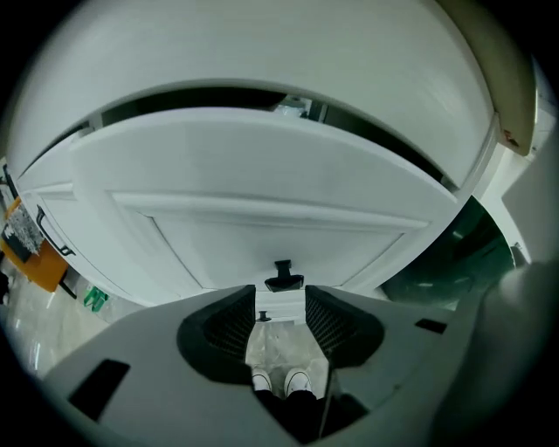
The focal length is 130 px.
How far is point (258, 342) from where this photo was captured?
0.446 metres

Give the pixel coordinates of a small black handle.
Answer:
(284, 278)
